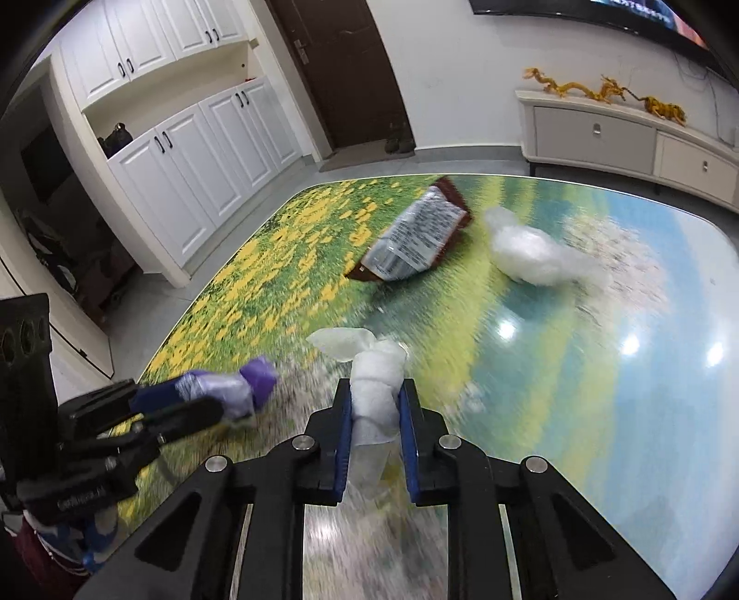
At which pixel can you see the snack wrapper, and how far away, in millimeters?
[416, 237], 188 millimeters

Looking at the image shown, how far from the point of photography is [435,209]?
18.9 centimetres

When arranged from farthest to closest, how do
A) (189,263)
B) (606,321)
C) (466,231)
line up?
(189,263) → (466,231) → (606,321)

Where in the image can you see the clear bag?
[531,254]

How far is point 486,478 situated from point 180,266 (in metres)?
1.849

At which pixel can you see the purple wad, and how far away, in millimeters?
(227, 392), 133 millimeters

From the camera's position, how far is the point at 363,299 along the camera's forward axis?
201 millimetres

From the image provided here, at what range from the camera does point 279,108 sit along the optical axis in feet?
5.881

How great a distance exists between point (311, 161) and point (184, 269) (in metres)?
1.422

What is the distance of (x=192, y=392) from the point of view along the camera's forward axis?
133 millimetres

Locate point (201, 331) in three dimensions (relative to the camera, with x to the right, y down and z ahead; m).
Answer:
(-0.176, 0.016, 0.249)

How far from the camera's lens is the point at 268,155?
72.86 inches

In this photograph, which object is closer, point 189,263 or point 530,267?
point 530,267

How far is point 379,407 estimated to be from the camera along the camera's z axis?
0.107 meters

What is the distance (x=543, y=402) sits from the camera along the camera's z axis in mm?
118

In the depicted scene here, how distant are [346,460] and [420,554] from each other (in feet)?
0.222

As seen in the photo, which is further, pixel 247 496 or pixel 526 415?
pixel 526 415

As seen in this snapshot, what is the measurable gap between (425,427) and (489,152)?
62.21 inches

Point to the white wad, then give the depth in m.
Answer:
(376, 382), 0.111 m

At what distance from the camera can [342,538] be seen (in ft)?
0.342

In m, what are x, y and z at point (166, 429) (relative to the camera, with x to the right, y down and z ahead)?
(-0.101, 0.056, 0.102)
